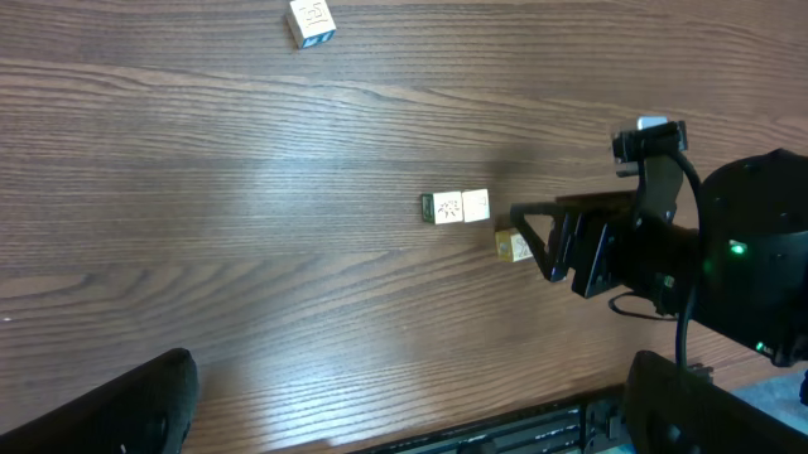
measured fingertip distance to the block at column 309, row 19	12.8 in
